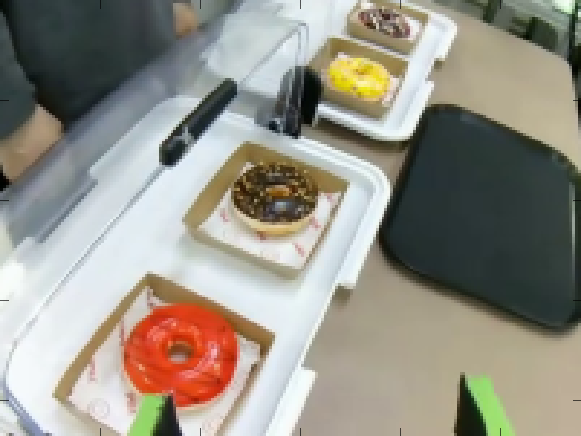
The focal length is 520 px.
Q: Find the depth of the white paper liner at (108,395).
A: The depth is 394 millimeters.
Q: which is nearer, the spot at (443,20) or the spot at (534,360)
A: The spot at (534,360).
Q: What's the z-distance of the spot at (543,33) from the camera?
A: The camera is 1834 millimeters from the spot at (543,33).
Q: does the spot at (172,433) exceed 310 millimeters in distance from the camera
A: no
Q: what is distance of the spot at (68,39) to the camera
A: That's 542 millimeters.
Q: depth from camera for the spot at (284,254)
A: Close to 521 millimeters.
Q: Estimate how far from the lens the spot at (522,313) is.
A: Depth: 513 millimeters.
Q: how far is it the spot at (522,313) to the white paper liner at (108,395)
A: They're about 423 millimeters apart.
